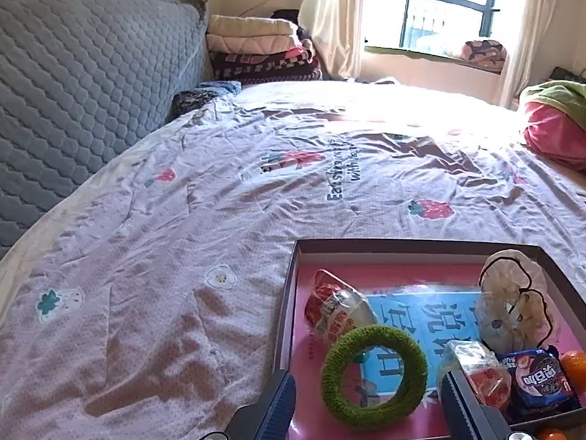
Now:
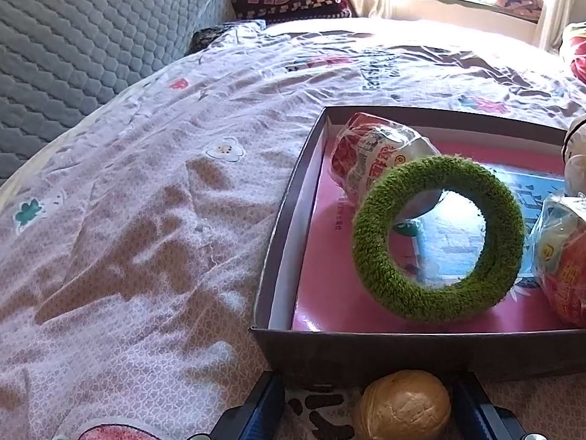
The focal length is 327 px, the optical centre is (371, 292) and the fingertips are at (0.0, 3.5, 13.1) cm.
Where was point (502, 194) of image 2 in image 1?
[412, 351]
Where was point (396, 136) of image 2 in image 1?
[348, 301]
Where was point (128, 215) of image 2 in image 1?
[152, 331]
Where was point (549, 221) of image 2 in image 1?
[446, 360]
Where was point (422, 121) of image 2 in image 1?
[373, 249]
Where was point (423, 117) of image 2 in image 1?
[374, 246]
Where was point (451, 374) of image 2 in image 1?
out of view
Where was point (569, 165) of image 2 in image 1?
[480, 297]
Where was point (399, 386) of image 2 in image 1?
out of view
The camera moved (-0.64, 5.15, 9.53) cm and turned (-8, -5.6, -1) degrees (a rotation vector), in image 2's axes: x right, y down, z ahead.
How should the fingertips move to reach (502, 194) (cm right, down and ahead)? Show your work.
Same point in image 1: (412, 351)
Lens distortion: too large to triangulate
Depth ≈ 12.8 cm
Right of the camera ≈ 5.7 cm
Down from the camera ≈ -4.2 cm
From the fingertips = (right, down, depth) - fingertips = (5.7, -4.2, 12.8) - (0.0, 3.5, 13.1) = (5.7, -7.7, -0.3) cm
If I closed now, would that point be between the fingertips? no
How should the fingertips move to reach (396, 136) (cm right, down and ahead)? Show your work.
Same point in image 1: (348, 301)
Lens distortion: too large to triangulate
Depth ≈ 15.3 cm
Right of the camera ≈ 1.3 cm
Down from the camera ≈ -8.0 cm
From the fingertips = (right, down, depth) - fingertips = (1.3, -8.0, 15.3) - (0.0, 3.5, 13.1) = (1.3, -11.5, 2.2) cm
If I closed now, would that point be between the fingertips? no
